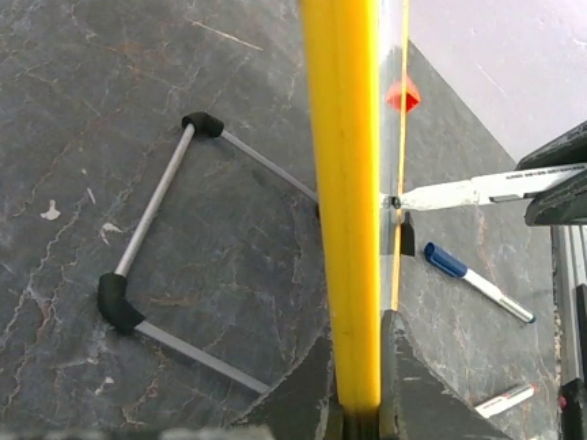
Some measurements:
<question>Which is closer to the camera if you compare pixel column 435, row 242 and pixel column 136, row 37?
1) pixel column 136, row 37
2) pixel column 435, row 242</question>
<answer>1</answer>
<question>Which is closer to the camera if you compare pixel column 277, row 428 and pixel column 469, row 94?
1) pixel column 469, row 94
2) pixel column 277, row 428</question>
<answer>2</answer>
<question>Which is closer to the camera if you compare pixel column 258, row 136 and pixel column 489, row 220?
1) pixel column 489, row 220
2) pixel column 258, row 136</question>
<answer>2</answer>
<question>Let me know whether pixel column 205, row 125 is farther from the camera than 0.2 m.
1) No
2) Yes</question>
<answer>2</answer>
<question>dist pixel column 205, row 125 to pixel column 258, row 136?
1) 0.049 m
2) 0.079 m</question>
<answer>1</answer>
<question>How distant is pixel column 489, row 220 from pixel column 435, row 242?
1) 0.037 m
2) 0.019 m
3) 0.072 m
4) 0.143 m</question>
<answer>4</answer>
